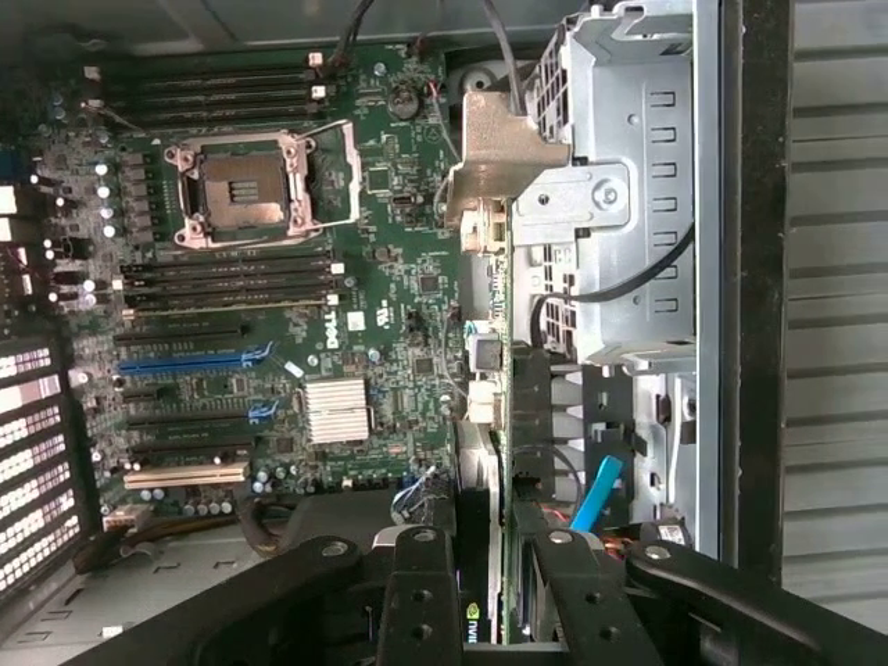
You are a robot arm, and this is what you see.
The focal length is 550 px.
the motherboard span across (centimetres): 28.1
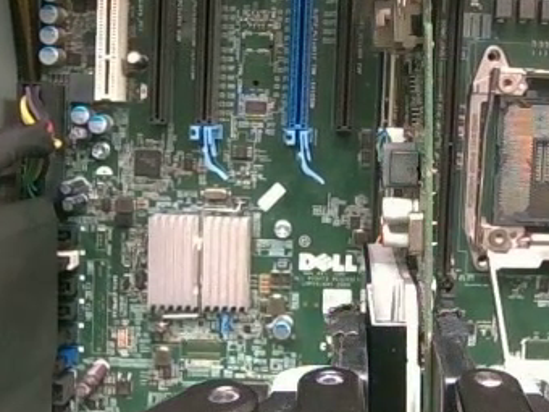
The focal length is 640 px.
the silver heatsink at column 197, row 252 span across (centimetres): 4.4
